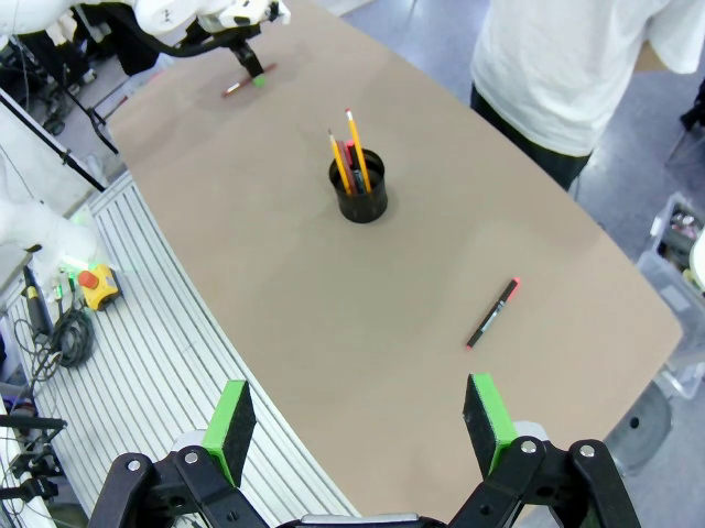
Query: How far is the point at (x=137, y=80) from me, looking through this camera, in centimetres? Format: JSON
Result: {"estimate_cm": 177.3}
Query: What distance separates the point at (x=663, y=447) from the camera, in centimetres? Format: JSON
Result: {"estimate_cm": 120.6}
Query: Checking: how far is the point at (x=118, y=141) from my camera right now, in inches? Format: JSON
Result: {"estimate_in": 31.3}
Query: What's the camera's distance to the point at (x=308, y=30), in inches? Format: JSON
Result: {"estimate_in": 32.4}
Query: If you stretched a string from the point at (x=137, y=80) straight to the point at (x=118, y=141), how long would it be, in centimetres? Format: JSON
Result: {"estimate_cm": 137.5}
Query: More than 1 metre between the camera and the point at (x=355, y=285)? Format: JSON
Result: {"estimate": false}
